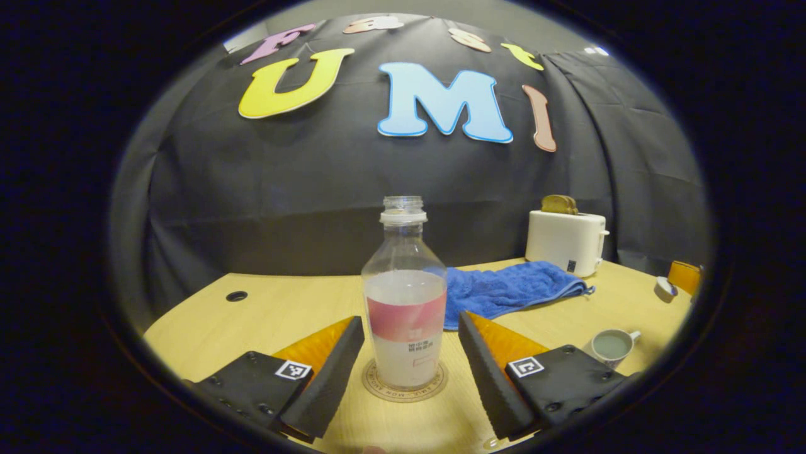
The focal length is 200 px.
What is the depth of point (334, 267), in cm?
49.2
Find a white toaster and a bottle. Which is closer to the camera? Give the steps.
White toaster: pixel (555, 232), depth ~ 42.7 cm
Bottle: pixel (404, 273), depth ~ 12.6 cm
Depths: 12.6 < 42.7
Answer: bottle
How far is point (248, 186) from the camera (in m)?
0.414
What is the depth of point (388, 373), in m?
0.140
